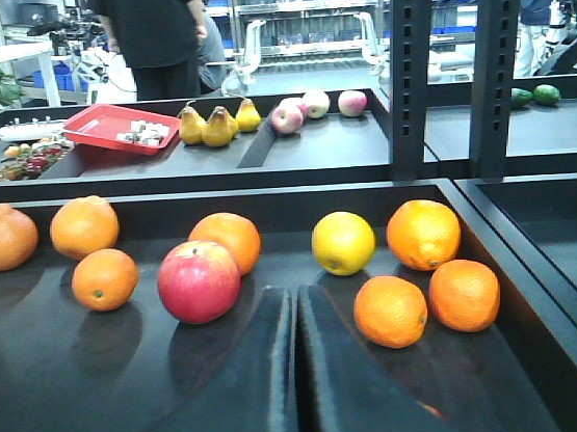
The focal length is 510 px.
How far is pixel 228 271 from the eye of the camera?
0.592 metres

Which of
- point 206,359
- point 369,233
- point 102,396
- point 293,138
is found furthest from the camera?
point 293,138

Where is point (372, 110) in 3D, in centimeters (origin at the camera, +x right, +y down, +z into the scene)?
(24.5, -30.8, 149.0)

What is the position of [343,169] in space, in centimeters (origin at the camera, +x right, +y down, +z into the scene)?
(9.7, -8.2, 90.4)

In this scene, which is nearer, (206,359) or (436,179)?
(206,359)

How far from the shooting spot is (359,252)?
65.8 centimetres

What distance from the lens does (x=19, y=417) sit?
49.5 centimetres

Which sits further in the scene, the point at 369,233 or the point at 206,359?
the point at 369,233

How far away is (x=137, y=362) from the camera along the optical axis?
55.8 centimetres

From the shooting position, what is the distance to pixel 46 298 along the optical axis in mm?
692

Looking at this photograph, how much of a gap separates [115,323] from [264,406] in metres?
0.602

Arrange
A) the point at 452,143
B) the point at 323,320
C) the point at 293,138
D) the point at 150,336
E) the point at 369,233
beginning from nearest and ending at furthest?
the point at 323,320, the point at 150,336, the point at 369,233, the point at 452,143, the point at 293,138

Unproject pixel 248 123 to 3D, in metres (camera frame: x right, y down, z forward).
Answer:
(-0.110, -0.258, 1.415)

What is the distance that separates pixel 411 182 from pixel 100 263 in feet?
1.565

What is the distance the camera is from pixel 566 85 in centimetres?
151.5

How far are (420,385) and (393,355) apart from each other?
0.049m

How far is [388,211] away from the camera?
2.681 ft

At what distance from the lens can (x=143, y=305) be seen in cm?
66.1

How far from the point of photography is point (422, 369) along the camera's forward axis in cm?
51.8

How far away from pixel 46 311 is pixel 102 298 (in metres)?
0.093

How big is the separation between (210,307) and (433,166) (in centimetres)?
50.1

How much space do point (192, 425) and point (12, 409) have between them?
53.1 cm

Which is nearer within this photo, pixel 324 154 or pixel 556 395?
pixel 556 395
